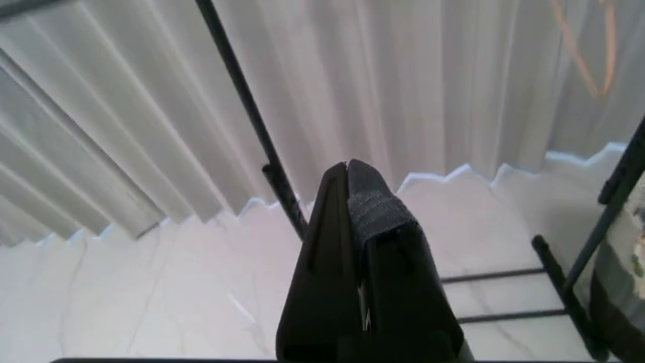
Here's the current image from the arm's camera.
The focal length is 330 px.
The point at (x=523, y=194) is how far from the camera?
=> 4.4ft
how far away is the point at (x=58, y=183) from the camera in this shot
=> 5.2ft
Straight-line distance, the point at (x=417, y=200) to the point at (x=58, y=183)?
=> 5.6ft
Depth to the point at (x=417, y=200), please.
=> 4.7ft
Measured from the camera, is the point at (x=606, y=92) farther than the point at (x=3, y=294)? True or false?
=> False
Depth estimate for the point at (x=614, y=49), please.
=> 3.4ft
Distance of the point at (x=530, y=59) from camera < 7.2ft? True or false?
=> True
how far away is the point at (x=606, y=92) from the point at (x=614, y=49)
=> 0.5ft
